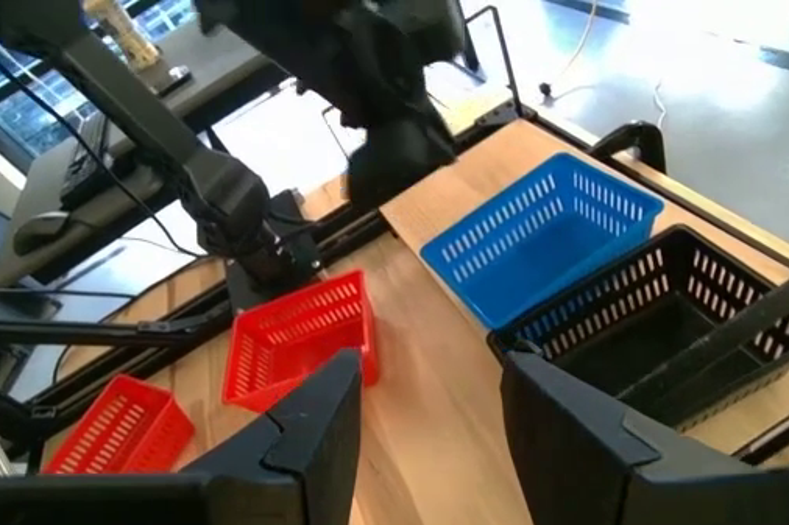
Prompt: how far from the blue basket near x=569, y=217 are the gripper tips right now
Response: roughly 38.5 centimeters

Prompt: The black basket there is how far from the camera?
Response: roughly 36.1 centimeters

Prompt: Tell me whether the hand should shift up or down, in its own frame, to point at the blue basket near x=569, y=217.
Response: down

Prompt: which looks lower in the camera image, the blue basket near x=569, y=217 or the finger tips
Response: the finger tips

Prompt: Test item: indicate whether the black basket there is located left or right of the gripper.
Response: right

